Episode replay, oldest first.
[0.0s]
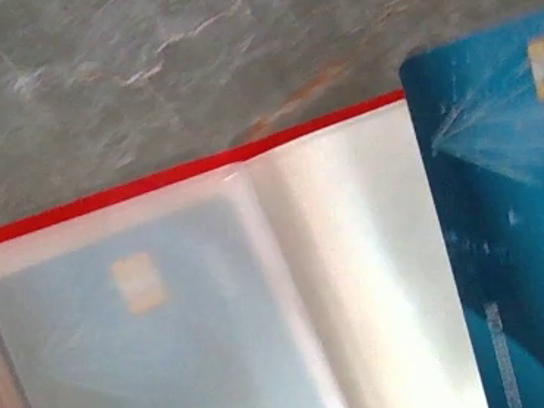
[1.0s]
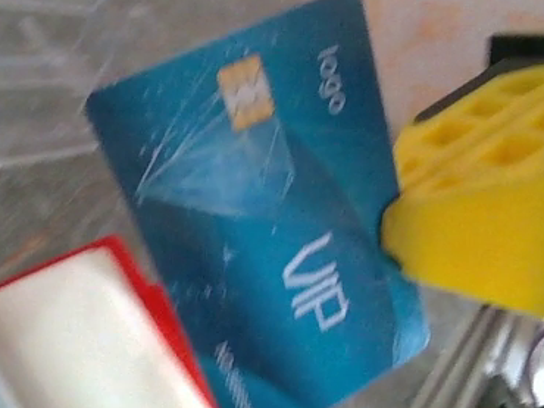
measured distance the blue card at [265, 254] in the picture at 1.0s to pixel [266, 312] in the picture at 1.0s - 13mm
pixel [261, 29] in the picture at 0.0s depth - 156mm
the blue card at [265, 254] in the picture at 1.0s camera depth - 110mm
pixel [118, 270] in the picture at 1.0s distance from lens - 249mm
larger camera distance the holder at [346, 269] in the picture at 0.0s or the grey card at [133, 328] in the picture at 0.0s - the holder
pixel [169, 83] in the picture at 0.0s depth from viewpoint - 137mm
